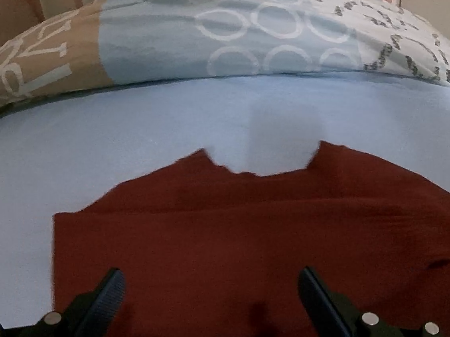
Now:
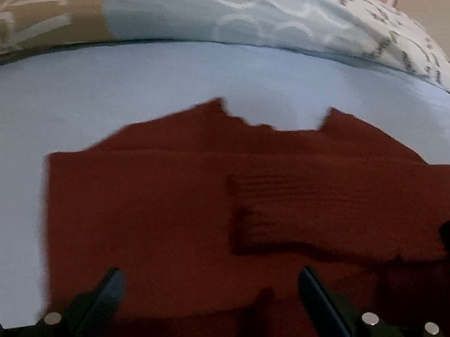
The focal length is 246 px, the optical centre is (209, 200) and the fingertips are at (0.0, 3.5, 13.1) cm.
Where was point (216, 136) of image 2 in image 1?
[198, 190]
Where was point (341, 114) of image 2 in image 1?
[331, 147]
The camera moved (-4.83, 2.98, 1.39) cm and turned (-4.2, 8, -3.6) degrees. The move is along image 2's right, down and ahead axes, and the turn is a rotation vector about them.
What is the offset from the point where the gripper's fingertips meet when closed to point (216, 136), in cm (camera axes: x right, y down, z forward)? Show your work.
Same point in image 1: (198, 190)
Lens distortion: small
Corrected for the turn = (198, 190) rotated by (4.2, -8, 3.6) degrees = (164, 170)
Disparity in x = 164 - 216 = -52 px
Pixels from centre = 164 - 209 = -45 px
Depth = (focal length * move right - pixels from centre * move ahead) / disparity = (246 * (-4.83) - (-45) * 1.39) / (-52) = (-1188.18 - (-62.55)) / (-52) = -1125.63 / (-52) = 21.6 cm
Right of the camera: about 0.6 cm
Down from the camera: about -5.8 cm
Offset = (right, down, depth) - fingertips = (0.6, -5.8, 21.6) - (0.0, 3.5, 13.1) = (0.6, -9.3, 8.5) cm
Would the fingertips close on that exact spot? no
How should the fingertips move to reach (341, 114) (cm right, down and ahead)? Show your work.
Same point in image 1: (331, 147)
Lens distortion: too large to triangulate
Estimated depth: about 24.5 cm
Right of the camera: about 15.3 cm
Down from the camera: about -10.0 cm
Offset = (right, down, depth) - fingertips = (15.3, -10.0, 24.5) - (0.0, 3.5, 13.1) = (15.3, -13.5, 11.4) cm
Would the fingertips close on that exact spot? no
